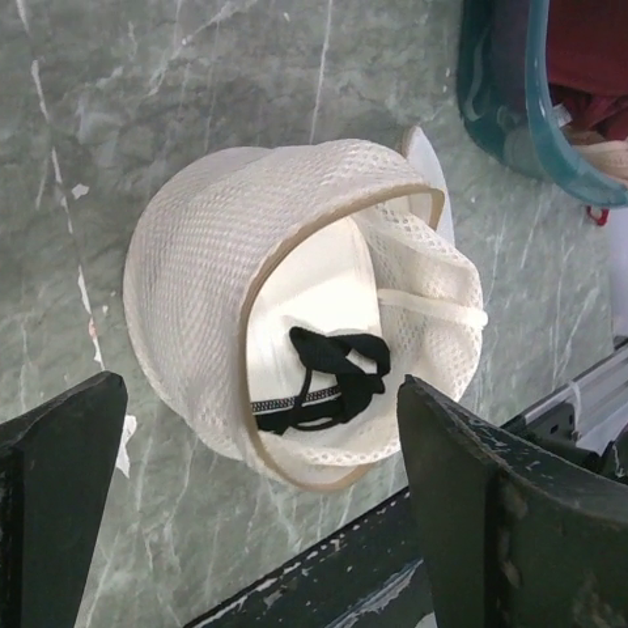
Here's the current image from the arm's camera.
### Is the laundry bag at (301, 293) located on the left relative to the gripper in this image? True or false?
false

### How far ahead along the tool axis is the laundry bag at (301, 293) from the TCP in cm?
about 13.2 cm

